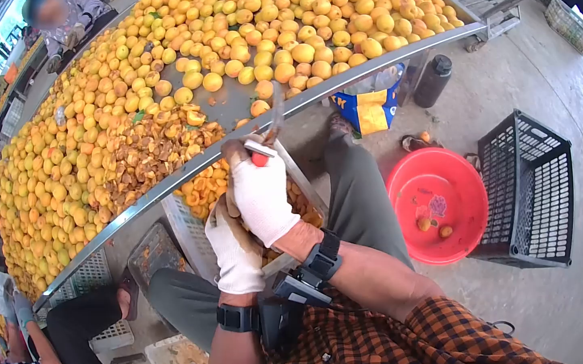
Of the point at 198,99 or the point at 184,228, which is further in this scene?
the point at 184,228

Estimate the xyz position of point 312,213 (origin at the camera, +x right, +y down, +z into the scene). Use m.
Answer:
(0.058, 0.087, 0.689)

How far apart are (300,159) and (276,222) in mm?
660

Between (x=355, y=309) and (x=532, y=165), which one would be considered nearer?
(x=355, y=309)

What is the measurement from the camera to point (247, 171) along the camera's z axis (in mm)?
262

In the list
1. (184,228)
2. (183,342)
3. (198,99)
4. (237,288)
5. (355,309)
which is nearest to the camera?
(237,288)

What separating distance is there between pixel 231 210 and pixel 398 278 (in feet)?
0.69

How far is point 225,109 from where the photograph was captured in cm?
51.6

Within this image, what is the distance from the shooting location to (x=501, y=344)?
0.11 meters

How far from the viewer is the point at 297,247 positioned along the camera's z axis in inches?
10.43

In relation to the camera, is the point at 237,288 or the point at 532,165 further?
the point at 532,165

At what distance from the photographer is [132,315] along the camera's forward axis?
31.38 inches

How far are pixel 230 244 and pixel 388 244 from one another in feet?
0.89

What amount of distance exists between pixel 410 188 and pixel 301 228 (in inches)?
26.41

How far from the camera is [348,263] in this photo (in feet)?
0.83

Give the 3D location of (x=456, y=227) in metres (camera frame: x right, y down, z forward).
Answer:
(0.590, 0.168, 0.736)

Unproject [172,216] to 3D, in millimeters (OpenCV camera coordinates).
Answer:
(-327, 93, 615)

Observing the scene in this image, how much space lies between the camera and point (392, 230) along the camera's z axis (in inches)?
16.27

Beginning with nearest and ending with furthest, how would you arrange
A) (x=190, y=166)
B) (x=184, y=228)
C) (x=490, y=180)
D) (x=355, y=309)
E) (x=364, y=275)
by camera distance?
(x=364, y=275) < (x=355, y=309) < (x=190, y=166) < (x=184, y=228) < (x=490, y=180)

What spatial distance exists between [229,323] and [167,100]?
488 millimetres

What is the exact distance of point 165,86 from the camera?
54.2cm

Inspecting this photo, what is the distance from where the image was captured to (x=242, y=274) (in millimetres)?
285

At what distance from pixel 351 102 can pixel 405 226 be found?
0.46m
